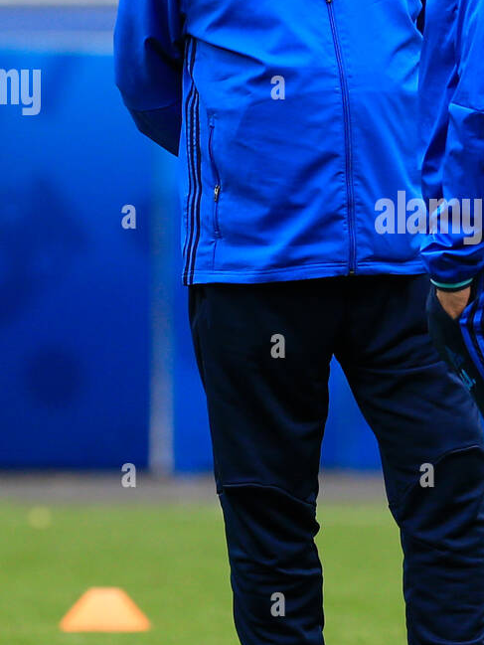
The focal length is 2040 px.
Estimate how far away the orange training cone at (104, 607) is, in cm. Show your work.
Endpoints: (59, 622), (150, 622)
Actual size ≈ 25.6 cm
Size in pixels = 150 - 59 = 91 px
Distance from the camera = focal length · actual size / size in pixels = 2040 · 25.6 / 91 = 573.9 cm
